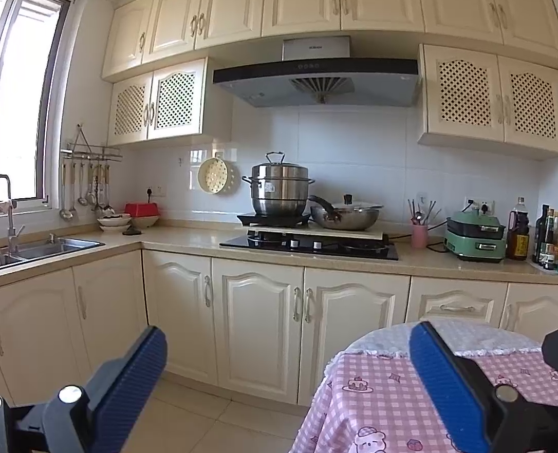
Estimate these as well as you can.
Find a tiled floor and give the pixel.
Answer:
(192, 416)
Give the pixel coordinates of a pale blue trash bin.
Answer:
can't see any pale blue trash bin
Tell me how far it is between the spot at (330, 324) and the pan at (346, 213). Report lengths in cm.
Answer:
46 cm
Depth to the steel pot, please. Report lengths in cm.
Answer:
146 cm
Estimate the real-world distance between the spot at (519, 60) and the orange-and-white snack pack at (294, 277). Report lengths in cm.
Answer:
not found
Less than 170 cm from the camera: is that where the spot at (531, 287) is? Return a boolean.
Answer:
true
